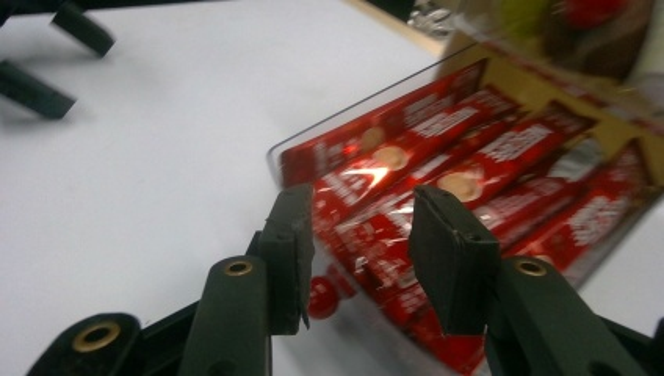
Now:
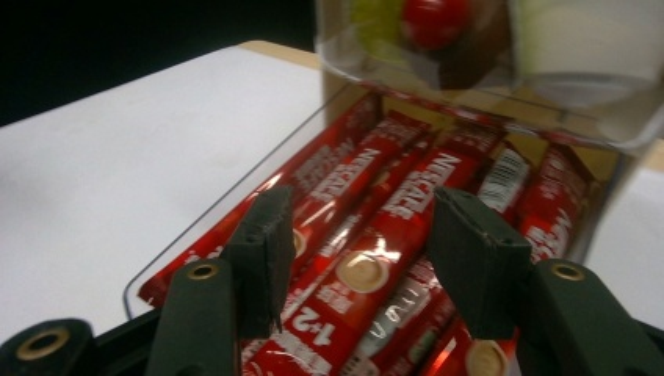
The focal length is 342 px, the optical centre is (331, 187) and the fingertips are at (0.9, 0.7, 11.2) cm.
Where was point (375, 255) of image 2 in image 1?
[469, 179]
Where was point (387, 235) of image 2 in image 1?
[484, 168]
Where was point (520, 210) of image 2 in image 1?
[588, 184]
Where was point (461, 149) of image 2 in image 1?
[552, 126]
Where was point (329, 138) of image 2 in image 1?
[438, 89]
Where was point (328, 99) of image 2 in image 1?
[448, 55]
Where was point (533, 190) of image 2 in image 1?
[602, 173]
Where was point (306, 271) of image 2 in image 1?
[400, 183]
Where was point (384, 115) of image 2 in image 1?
[480, 88]
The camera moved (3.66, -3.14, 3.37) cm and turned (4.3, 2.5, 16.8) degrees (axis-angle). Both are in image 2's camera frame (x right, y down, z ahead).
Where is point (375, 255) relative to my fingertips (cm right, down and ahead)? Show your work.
Match in image 1: (469, 179)
Lens distortion: small
Corrected for the turn = (469, 179) rotated by (-4.3, -2.5, -16.8) degrees = (447, 168)
Disparity in y = 168 - 255 = -87 px
Pixels from centre = 168 - 187 = -19 px
Depth = (focal length × move down - pixels from centre × move ahead) / disparity = (342 × (-3.14) - (-19) × 3.37) / (-87) = (-1073.88 - (-64.03)) / (-87) = -1009.85 / (-87) = 11.6 cm
Right of the camera = (x - centre x) × depth / focal length = (375 - 331) × 11.6 / 342 = 1.5 cm
Down from the camera = (y - centre y) × depth / focal length = (255 - 187) × 11.6 / 342 = 2.3 cm
Offset = (right, down, depth) - fingertips = (1.5, 2.3, 11.6) - (0.9, 0.7, 11.2) = (0.6, 1.6, 0.4) cm
If I closed now, would that point be between the fingertips? maybe
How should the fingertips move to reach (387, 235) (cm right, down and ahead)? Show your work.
Match in image 1: (484, 168)
Lens distortion: small
Corrected for the turn = (484, 168) rotated by (-4.3, -2.5, -16.8) degrees = (458, 153)
Disparity in y = 153 - 235 = -82 px
Pixels from centre = 153 - 187 = -34 px
Depth = (focal length × move down - pixels from centre × move ahead) / disparity = (342 × (-3.14) - (-34) × 3.37) / (-82) = (-1073.88 - (-114.58)) / (-82) = -959.3 / (-82) = 11.7 cm
Right of the camera = (x - centre x) × depth / focal length = (387 - 331) × 11.7 / 342 = 1.9 cm
Down from the camera = (y - centre y) × depth / focal length = (235 - 187) × 11.7 / 342 = 1.6 cm
Offset = (right, down, depth) - fingertips = (1.9, 1.6, 11.7) - (0.9, 0.7, 11.2) = (1.0, 0.9, 0.5) cm
If I closed now, would that point be between the fingertips? maybe
